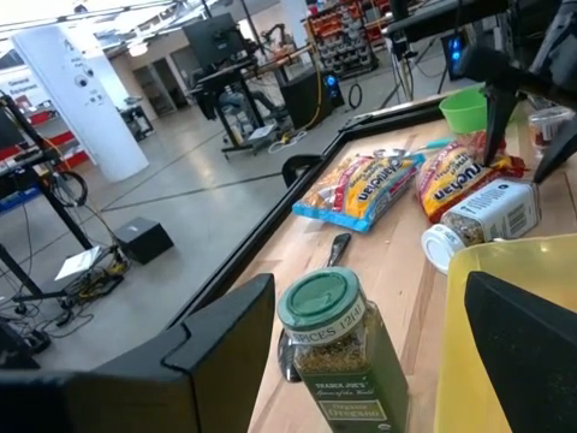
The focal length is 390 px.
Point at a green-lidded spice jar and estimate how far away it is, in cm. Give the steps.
Pixel: (346, 360)
Edges: (301, 375), (390, 339)
Size in the image = √((390 - 301)² + (375 - 339)²) = 96 px
Real size ≈ 5.3 cm
Distance from the camera = focal length × real size / size in the image = 390 × 5.3 / 96 = 21.5 cm
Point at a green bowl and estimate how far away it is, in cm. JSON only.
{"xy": [469, 113], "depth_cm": 56.6}
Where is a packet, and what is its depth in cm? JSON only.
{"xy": [351, 196], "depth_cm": 46.2}
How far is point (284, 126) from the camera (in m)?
5.007
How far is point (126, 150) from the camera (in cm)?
513.4
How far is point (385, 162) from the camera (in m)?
0.490
